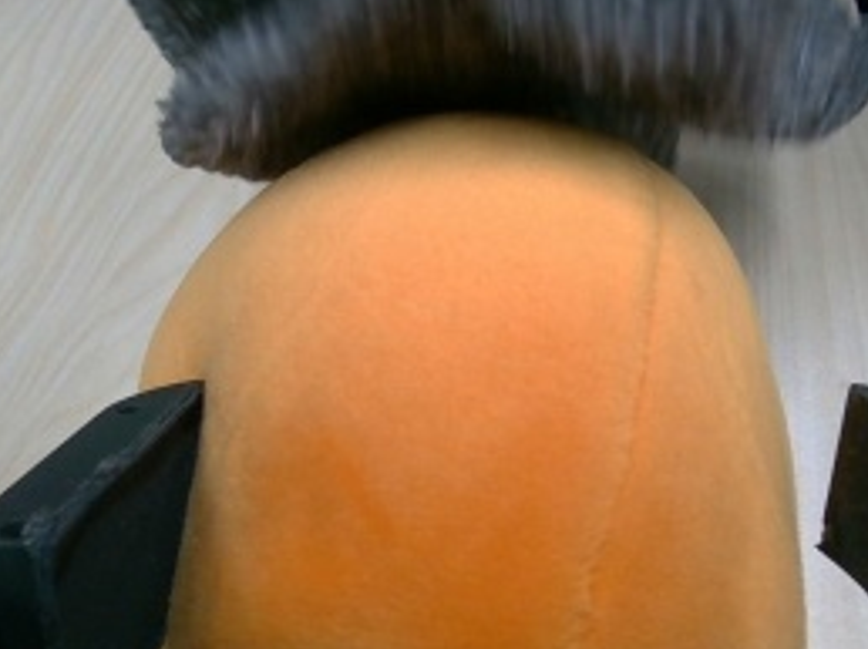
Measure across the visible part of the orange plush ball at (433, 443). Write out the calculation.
True size: about 6.7 cm
Edges: (203, 443), (785, 443)
Apparent size = 785 - 203 = 582 px
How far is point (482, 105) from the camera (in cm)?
11.1
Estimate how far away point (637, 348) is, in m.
0.07
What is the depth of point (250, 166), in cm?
12.0
